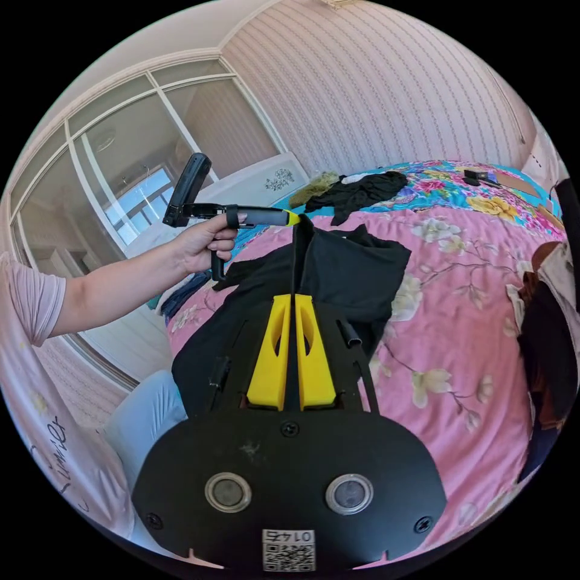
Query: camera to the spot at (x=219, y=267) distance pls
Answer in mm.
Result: 253 mm.
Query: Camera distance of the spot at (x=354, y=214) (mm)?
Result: 554 mm.
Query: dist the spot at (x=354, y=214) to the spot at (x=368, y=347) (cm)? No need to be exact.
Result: 51 cm.
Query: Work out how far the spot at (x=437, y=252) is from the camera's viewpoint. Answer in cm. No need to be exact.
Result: 26 cm.
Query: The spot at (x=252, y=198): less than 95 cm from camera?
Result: No.
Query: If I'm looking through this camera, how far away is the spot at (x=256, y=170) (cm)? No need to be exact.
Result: 127 cm.
